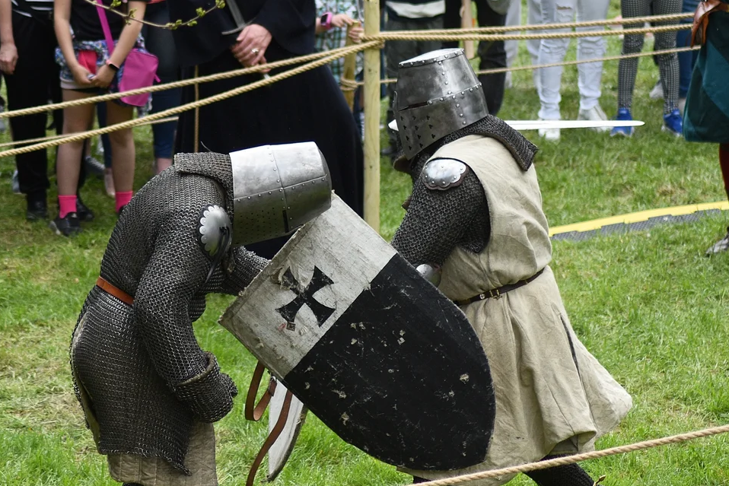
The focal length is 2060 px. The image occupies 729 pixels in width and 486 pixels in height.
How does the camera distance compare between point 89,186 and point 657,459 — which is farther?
point 89,186

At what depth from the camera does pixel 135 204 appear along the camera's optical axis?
5.05 metres

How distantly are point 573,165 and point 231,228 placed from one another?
861 centimetres

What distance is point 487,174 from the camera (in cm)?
530

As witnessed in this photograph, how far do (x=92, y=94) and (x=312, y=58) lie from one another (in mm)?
2565

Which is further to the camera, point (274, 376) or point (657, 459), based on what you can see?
point (657, 459)

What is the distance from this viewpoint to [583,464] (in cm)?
692

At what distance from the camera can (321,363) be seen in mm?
4921

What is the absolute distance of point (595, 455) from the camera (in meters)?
4.70

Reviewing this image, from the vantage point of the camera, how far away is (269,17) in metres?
9.27

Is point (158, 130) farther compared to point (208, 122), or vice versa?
point (158, 130)

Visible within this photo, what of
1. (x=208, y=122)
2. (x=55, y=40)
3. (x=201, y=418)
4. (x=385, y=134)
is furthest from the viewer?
(x=385, y=134)

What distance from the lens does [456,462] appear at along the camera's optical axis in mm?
5107

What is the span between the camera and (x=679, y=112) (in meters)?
14.6

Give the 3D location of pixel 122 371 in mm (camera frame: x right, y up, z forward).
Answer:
(-592, -315, 5036)

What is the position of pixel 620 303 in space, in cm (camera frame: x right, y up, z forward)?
(116, -28, 936)

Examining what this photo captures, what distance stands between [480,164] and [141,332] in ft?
3.44

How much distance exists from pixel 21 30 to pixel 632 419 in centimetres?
543

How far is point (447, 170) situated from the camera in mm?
5263

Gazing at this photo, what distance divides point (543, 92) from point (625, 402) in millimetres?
9128

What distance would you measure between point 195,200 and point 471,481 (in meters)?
1.01

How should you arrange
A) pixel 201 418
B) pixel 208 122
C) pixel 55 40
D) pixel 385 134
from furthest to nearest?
pixel 385 134 → pixel 55 40 → pixel 208 122 → pixel 201 418

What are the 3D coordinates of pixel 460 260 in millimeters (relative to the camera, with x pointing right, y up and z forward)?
(251, -46, 5419)
